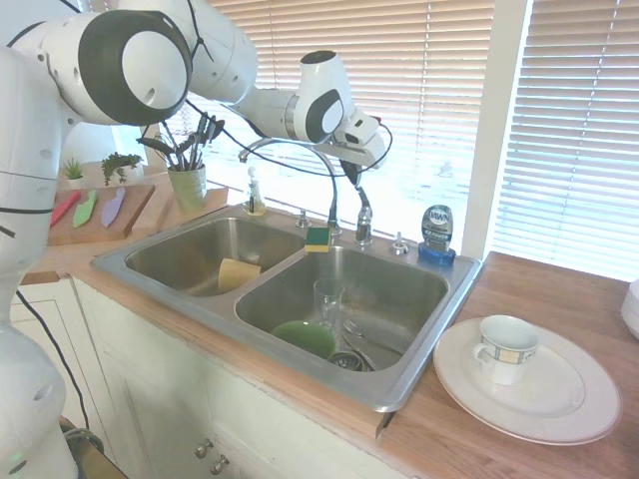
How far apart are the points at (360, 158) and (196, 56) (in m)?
0.458
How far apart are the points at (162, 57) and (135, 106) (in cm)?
5.2
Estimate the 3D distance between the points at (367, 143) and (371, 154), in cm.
2.4
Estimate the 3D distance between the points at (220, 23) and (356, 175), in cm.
52.4
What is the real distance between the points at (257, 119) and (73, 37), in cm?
41.2
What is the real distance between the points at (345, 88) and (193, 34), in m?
0.365
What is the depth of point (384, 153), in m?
0.837
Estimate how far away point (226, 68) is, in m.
0.498
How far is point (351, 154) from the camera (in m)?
0.863
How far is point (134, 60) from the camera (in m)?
0.343
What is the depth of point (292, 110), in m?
0.702
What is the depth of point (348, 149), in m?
0.861
